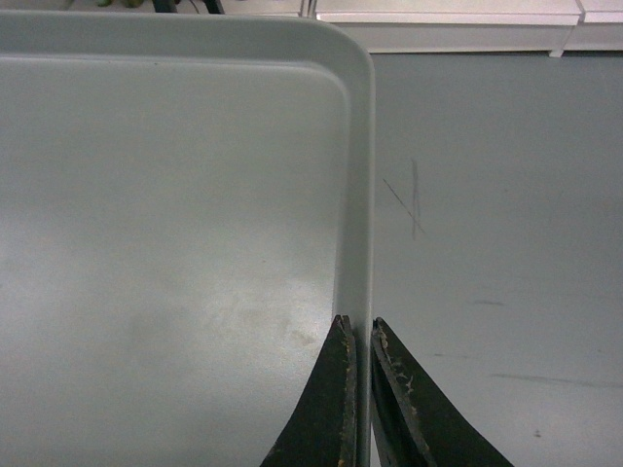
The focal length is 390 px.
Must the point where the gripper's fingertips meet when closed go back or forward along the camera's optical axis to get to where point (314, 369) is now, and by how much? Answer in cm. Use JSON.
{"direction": "back", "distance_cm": 2.4}

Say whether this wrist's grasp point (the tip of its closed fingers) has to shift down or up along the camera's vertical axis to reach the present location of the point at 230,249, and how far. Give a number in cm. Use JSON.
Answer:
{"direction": "up", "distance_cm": 2.0}

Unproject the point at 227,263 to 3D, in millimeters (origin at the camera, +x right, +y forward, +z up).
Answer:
(-27, 116, -7)

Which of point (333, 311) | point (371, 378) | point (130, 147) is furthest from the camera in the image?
point (130, 147)

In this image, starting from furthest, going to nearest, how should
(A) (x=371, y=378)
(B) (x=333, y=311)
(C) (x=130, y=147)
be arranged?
(C) (x=130, y=147), (B) (x=333, y=311), (A) (x=371, y=378)

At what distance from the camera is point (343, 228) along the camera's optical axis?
4.77 inches

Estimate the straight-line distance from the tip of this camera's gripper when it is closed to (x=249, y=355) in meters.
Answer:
0.029

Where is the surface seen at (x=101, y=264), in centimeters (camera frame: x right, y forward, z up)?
(-6.5, 11.6, -0.7)

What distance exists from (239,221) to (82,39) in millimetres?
107

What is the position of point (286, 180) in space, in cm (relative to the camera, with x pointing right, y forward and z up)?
(-1.1, 13.1, 2.0)

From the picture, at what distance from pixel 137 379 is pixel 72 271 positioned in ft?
0.129

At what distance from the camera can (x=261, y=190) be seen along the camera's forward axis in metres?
0.129

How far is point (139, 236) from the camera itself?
0.120 metres

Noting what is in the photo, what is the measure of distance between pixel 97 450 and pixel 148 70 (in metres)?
0.133

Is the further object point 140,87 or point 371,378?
point 140,87

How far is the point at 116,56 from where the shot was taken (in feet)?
0.515

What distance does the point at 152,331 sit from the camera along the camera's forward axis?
0.107 metres

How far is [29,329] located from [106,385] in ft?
0.097

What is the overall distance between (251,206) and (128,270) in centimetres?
4.1

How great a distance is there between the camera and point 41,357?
0.347 ft

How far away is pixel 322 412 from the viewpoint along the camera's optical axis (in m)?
0.067

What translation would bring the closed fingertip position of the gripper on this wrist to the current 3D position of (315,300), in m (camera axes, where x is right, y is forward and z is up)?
(-0.010, 0.010, 0.006)

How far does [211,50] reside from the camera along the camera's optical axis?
153 mm

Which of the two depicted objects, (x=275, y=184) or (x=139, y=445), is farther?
(x=275, y=184)

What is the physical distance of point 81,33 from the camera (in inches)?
6.11

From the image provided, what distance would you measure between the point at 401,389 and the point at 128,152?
119 mm

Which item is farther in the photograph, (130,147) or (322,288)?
(130,147)
